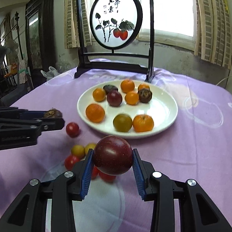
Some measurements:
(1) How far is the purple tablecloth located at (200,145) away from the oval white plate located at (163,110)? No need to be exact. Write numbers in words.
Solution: thirteen centimetres
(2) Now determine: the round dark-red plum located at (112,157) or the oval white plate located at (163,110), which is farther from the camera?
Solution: the oval white plate
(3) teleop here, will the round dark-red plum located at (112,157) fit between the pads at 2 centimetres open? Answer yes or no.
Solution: no
